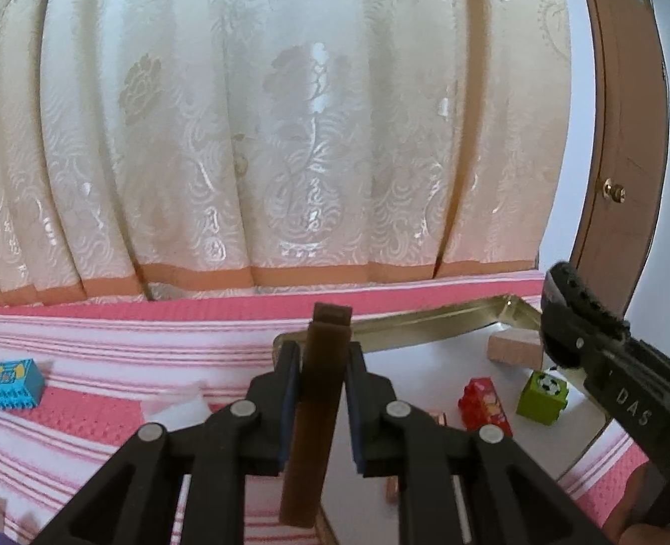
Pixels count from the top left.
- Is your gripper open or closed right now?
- Closed around a brown bar
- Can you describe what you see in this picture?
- My gripper is over a table with a striped cloth, where a gold-rimmed tray holds a few small objects, with a patterned curtain and a brown door behind.
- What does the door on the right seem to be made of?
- Wood
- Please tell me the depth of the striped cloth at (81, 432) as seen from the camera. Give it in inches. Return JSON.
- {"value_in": 6.4}
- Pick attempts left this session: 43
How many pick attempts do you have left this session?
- 43 pick attempts
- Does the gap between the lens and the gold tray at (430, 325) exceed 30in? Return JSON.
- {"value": false}
